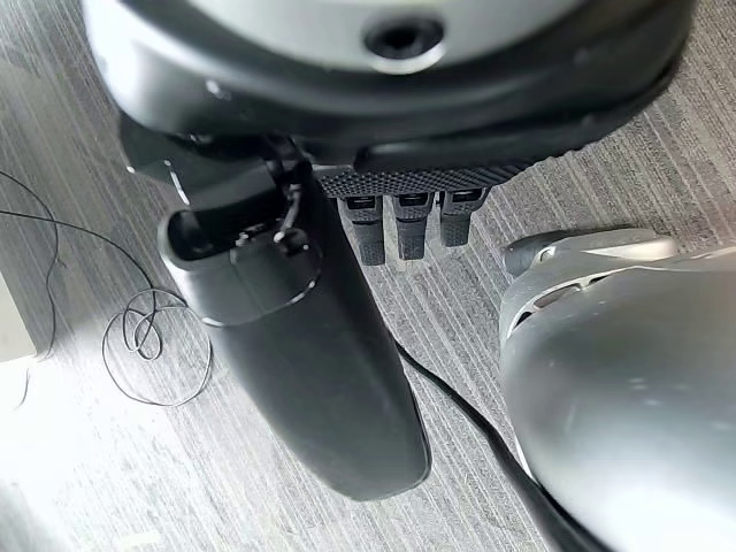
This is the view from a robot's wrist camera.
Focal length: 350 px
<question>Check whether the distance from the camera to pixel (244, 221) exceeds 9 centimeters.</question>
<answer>Nope</answer>
